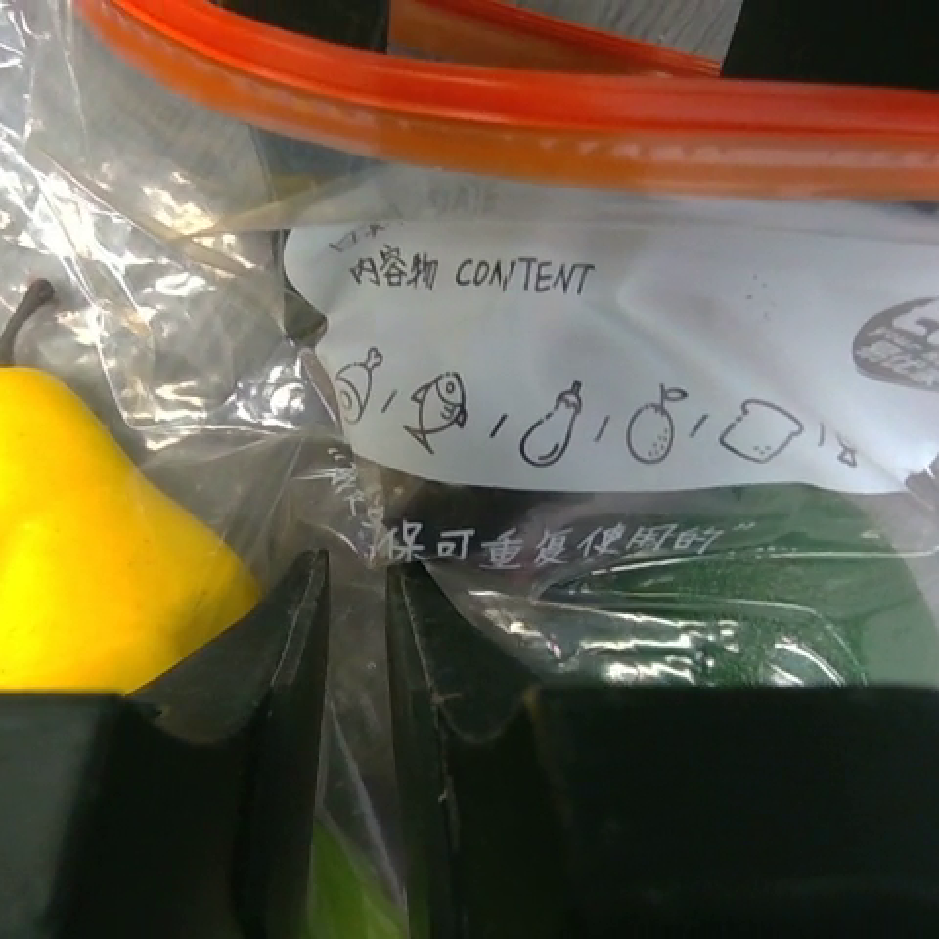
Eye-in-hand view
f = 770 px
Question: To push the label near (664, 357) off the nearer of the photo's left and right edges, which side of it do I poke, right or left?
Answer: Left

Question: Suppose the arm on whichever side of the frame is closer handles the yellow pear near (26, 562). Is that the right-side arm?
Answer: No

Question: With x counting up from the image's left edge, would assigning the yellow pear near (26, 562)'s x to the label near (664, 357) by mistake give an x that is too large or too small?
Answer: Too small

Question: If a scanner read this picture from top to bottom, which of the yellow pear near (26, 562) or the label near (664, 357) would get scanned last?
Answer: The yellow pear

